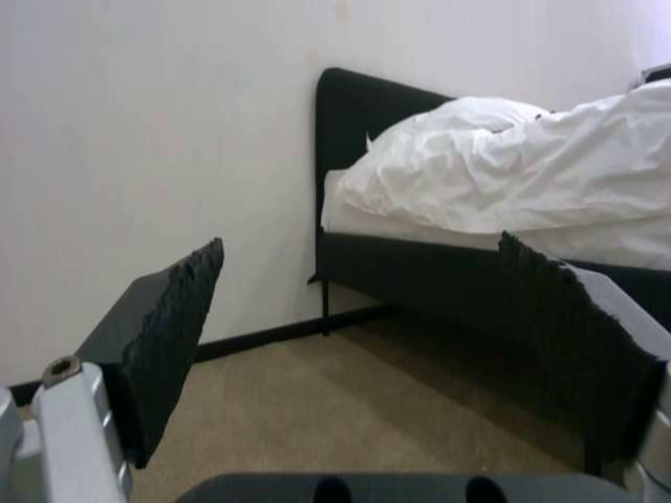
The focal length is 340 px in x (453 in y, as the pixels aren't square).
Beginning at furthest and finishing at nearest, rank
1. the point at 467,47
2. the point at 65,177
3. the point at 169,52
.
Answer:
the point at 467,47
the point at 169,52
the point at 65,177

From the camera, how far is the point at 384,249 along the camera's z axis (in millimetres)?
1004

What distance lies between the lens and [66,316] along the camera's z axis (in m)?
0.907

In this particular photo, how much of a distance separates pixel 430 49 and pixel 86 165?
1.444 meters

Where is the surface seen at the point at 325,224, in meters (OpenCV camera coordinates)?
(-0.045, -0.077, 1.276)

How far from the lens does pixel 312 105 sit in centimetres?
130.8

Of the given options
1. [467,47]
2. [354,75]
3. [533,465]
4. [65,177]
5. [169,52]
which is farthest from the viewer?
[467,47]

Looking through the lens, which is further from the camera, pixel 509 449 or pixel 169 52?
pixel 169 52

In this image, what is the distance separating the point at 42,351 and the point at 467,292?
1083 mm

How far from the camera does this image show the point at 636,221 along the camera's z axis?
50.5 centimetres

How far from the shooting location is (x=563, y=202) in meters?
0.581

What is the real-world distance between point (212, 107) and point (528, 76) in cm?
198.2

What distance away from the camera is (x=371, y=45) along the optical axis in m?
1.421

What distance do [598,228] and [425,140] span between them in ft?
1.576

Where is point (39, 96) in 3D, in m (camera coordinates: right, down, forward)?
(-0.760, -0.297, 0.859)

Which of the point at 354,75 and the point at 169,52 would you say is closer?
the point at 169,52

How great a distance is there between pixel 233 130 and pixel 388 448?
34.89 inches

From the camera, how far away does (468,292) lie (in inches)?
30.84

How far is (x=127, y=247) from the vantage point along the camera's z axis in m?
0.985

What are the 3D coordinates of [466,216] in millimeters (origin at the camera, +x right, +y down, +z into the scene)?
(281, -59, 740)

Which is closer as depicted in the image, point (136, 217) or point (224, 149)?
point (136, 217)

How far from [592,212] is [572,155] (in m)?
0.082

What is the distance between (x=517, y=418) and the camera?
0.801 m
